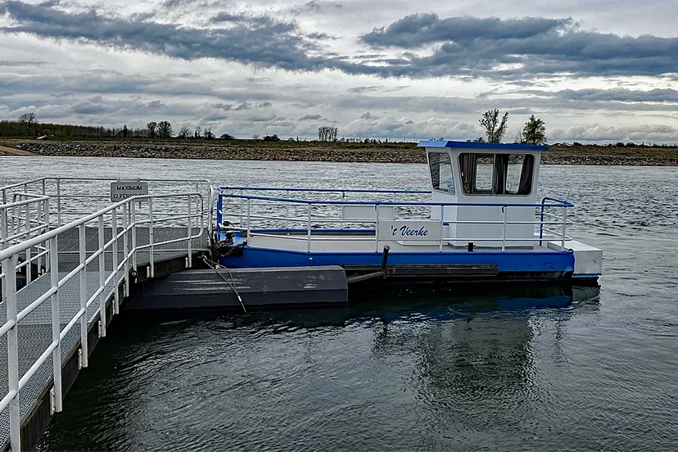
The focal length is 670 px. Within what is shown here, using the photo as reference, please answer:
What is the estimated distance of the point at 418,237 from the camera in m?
12.9

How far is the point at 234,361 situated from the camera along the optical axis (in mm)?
8750

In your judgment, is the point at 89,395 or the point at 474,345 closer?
the point at 89,395

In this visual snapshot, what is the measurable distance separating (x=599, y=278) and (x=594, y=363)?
19.8 feet

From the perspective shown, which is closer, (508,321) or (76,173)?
(508,321)

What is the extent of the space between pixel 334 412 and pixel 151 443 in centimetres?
195

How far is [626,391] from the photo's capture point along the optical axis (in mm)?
8156

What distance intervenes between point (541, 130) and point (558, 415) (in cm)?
948

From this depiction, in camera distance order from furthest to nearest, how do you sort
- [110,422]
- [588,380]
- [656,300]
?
[656,300] > [588,380] > [110,422]

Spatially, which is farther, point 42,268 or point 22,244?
point 42,268

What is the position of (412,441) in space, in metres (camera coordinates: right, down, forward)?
(0.73, 2.15, 6.70)

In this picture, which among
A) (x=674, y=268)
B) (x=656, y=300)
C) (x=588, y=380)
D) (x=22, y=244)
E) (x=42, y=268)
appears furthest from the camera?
(x=674, y=268)

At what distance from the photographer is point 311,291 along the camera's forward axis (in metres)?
11.4

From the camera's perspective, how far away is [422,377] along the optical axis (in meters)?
8.46

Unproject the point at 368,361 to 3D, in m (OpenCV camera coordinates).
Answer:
(0.39, 1.82, 9.02)

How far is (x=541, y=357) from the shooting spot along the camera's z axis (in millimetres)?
9422

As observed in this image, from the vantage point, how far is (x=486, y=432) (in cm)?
691

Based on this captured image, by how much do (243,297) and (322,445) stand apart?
483 centimetres

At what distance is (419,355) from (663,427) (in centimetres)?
319

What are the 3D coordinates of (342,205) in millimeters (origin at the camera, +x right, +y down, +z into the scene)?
(73, -412, 13289)

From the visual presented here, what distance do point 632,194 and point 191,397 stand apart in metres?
42.1

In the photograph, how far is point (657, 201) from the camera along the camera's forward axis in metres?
38.9

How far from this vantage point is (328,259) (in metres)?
12.1
